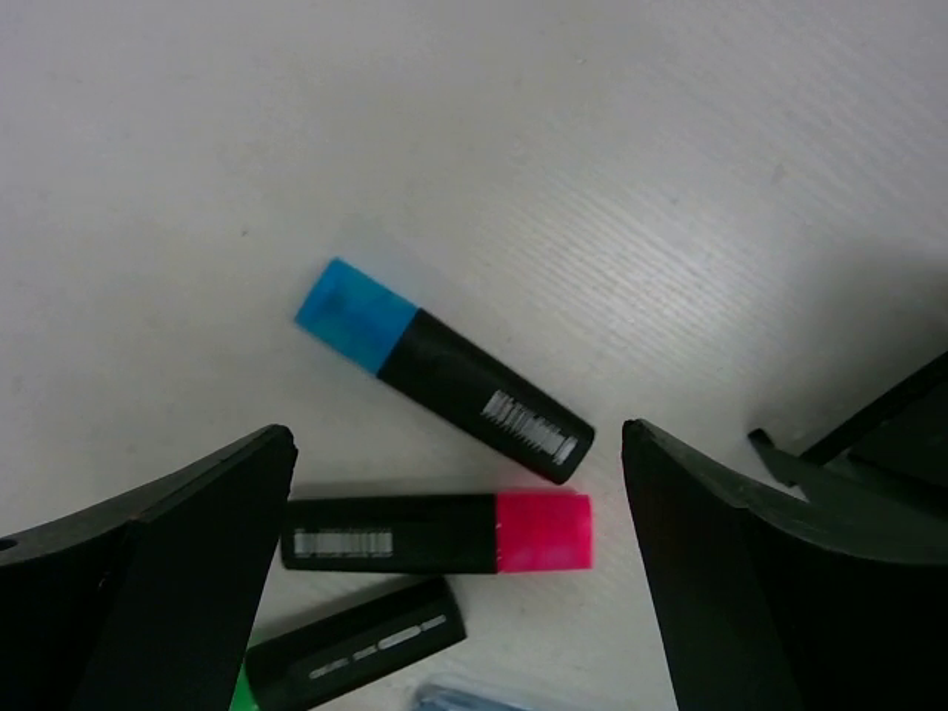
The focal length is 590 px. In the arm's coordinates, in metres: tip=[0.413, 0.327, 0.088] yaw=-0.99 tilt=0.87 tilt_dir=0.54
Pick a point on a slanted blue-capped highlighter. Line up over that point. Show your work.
Slanted blue-capped highlighter: at (445, 374)
Spot straight below the gripper: (455, 417)
Gap right in the picture ≈ -0.004 m
Gap up in the picture ≈ 0.014 m
Picture right, in the arm's axes = (cos(yaw), sin(yaw)) = (cos(-0.99), sin(-0.99)) = (0.549, -0.836)
Picture up, in the arm's axes = (-sin(yaw), cos(yaw)) = (0.836, 0.549)
Move = gap right · picture right + gap up · picture up = -0.004 · (0.549, -0.836) + 0.014 · (0.836, 0.549) = (0.010, 0.011) m
Goal = tip + move = (0.413, 0.327) + (0.010, 0.011) = (0.423, 0.338) m
Distance to move = √(0.010² + 0.011²) = 0.015 m
Lined up already (within 0.02 m)? 0.015 < 0.02, so yes
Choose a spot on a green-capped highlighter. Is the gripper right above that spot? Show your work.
Green-capped highlighter: at (348, 645)
Spot straight below the gripper: (455, 417)
Gap right in the picture ≈ -0.038 m
Gap up in the picture ≈ -0.078 m
Picture right, in the arm's axes = (cos(yaw), sin(yaw)) = (cos(-0.99), sin(-0.99)) = (0.549, -0.836)
Picture up, in the arm's axes = (-sin(yaw), cos(yaw)) = (0.836, 0.549)
Move = gap right · picture right + gap up · picture up = -0.038 · (0.549, -0.836) + (-0.078) · (0.836, 0.549) = (-0.086, -0.011) m
Goal = tip + move = (0.413, 0.327) + (-0.086, -0.011) = (0.327, 0.316) m
Distance to move = √((-0.086)² + (-0.011)²) = 0.087 m
Lined up (within 0.02 m)? 0.087 ≥ 0.02, so no
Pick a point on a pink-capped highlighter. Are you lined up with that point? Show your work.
Pink-capped highlighter: at (445, 533)
Spot straight below the gripper: (455, 417)
Gap right in the picture ≈ -0.004 m
Gap up in the picture ≈ -0.039 m
Picture right, in the arm's axes = (cos(yaw), sin(yaw)) = (cos(-0.99), sin(-0.99)) = (0.549, -0.836)
Picture up, in the arm's axes = (-sin(yaw), cos(yaw)) = (0.836, 0.549)
Move = gap right · picture right + gap up · picture up = -0.004 · (0.549, -0.836) + (-0.039) · (0.836, 0.549) = (-0.035, -0.018) m
Goal = tip + move = (0.413, 0.327) + (-0.035, -0.018) = (0.378, 0.309) m
Distance to move = √((-0.035)² + (-0.018)²) = 0.039 m
Lined up (within 0.02 m)? 0.039 ≥ 0.02, so no
